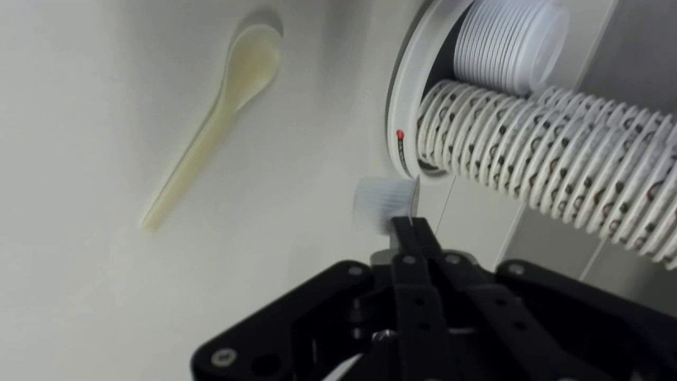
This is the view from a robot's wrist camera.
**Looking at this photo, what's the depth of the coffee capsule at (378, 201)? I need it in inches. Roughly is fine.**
7 inches

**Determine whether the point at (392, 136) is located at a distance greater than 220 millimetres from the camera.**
yep

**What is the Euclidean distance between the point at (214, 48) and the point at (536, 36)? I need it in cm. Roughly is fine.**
27 centimetres

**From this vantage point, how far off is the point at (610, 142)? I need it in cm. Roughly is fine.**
28 centimetres

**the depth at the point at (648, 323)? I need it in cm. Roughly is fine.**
10 centimetres

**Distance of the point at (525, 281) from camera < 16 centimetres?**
yep

